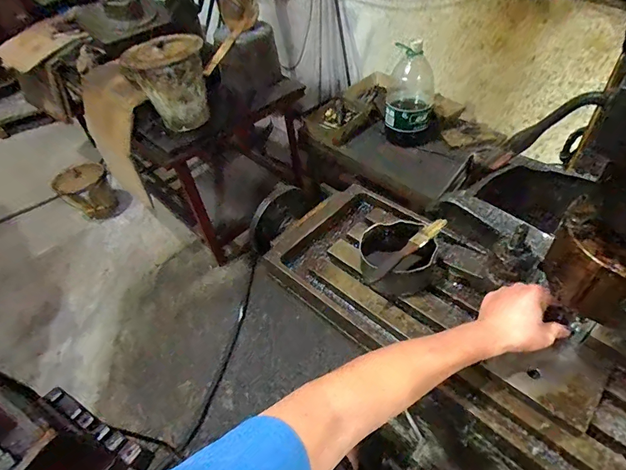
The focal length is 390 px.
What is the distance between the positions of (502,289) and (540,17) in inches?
52.46

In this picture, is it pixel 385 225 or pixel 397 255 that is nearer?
pixel 397 255

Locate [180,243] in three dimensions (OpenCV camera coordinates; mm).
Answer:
(-685, 42, 1988)

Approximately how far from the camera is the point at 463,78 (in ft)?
5.357

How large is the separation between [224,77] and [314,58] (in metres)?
0.725

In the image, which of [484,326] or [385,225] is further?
[385,225]

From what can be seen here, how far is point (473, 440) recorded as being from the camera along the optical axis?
18.90 inches

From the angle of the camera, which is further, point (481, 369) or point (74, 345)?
point (74, 345)

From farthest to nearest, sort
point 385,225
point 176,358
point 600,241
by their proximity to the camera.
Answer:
point 176,358
point 385,225
point 600,241

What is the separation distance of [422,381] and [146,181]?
6.665 ft

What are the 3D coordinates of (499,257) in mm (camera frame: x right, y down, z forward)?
(235, 28, 485)

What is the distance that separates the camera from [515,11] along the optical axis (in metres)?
1.388

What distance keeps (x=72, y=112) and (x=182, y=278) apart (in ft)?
3.805

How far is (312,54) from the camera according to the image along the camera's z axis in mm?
2050

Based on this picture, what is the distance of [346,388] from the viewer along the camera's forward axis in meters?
0.337

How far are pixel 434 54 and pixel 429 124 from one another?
42.6 cm

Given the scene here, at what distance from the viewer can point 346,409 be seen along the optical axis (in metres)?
0.331

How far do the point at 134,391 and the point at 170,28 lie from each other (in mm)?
1368

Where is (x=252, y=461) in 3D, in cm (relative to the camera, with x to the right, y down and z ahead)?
(-4.0, 15.1, 25.7)

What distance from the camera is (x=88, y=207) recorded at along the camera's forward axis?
6.619 feet

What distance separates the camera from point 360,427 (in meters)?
0.345

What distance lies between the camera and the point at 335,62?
207.5cm

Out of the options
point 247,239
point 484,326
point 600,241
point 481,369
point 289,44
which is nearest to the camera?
point 600,241
